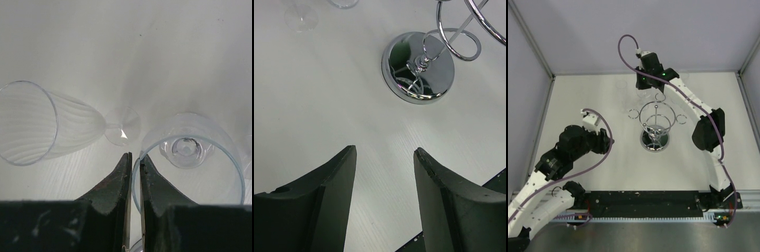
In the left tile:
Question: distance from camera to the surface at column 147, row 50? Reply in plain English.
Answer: Looking through the camera, the surface at column 147, row 50 is about 33 cm away.

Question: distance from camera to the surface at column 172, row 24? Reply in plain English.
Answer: Looking through the camera, the surface at column 172, row 24 is about 32 cm away.

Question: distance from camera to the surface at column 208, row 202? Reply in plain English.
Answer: Looking through the camera, the surface at column 208, row 202 is about 30 cm away.

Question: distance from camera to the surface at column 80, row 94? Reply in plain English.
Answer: Looking through the camera, the surface at column 80, row 94 is about 36 cm away.

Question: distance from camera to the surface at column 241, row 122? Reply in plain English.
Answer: Looking through the camera, the surface at column 241, row 122 is about 29 cm away.

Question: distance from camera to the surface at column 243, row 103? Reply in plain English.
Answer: Looking through the camera, the surface at column 243, row 103 is about 29 cm away.

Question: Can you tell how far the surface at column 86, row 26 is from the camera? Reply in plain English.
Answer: The surface at column 86, row 26 has a depth from the camera of 35 cm.

